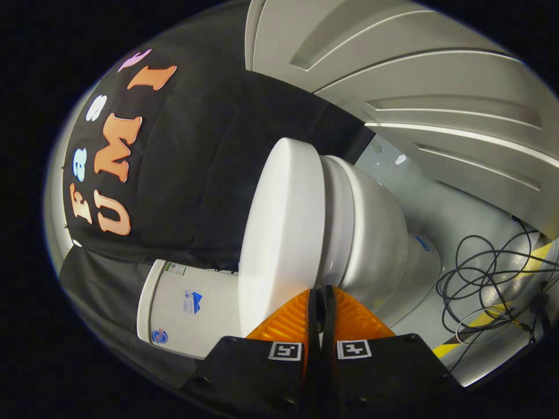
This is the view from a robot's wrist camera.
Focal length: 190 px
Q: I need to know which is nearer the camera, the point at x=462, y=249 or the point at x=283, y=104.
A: Closer: the point at x=462, y=249
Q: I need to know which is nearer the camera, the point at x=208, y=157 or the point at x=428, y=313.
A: Closer: the point at x=428, y=313
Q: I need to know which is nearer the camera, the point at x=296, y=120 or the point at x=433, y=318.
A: Closer: the point at x=433, y=318
